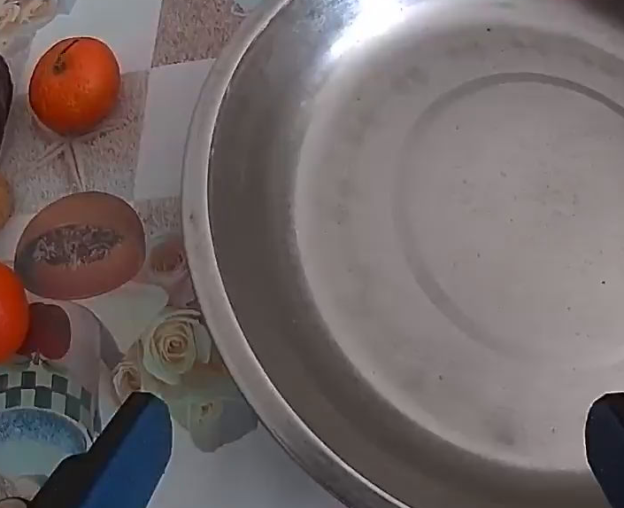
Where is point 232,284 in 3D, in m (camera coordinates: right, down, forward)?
(-0.020, 0.008, 0.136)

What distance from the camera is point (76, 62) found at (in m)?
0.174

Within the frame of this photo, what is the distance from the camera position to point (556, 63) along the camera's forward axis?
193mm

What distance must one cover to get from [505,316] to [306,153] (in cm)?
8.3

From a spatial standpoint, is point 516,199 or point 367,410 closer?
point 367,410

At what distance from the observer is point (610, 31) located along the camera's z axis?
7.54 inches

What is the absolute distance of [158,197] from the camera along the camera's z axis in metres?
0.182

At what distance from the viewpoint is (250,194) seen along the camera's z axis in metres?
0.160

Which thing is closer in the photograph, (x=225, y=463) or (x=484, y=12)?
(x=225, y=463)

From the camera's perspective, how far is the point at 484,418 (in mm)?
146

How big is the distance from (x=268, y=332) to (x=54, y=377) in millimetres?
78

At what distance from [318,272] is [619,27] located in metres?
0.165

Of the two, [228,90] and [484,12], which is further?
[484,12]

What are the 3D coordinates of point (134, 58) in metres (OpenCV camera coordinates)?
(-0.075, -0.080, 0.208)

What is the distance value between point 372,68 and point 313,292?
8.9cm

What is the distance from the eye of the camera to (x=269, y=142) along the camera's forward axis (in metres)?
0.171

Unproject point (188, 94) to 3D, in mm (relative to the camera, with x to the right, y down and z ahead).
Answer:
(-48, -60, 198)

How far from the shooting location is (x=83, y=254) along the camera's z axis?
17.6 centimetres

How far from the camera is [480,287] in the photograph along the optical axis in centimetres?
16.1

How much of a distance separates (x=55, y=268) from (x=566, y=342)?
6.70 inches

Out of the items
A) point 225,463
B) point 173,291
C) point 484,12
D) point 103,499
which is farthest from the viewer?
point 484,12

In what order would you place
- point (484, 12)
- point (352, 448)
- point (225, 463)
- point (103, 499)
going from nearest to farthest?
1. point (103, 499)
2. point (352, 448)
3. point (225, 463)
4. point (484, 12)

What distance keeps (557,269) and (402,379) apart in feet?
0.203
